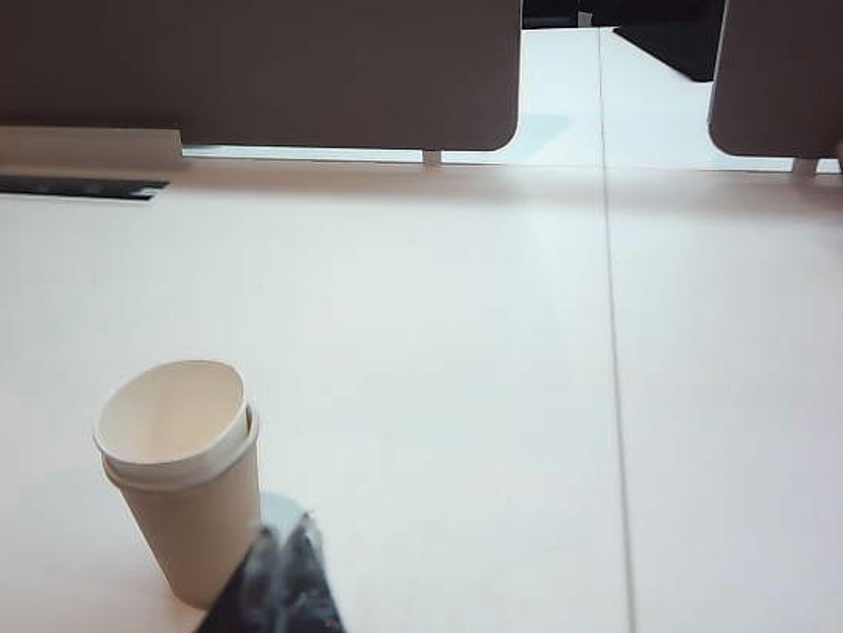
real length of the cup?
(1) 0.107 m
(2) 0.059 m
1
Could you tell me the width of the cup?
(1) 0.274 m
(2) 0.170 m
(3) 0.105 m
(4) 0.065 m
4
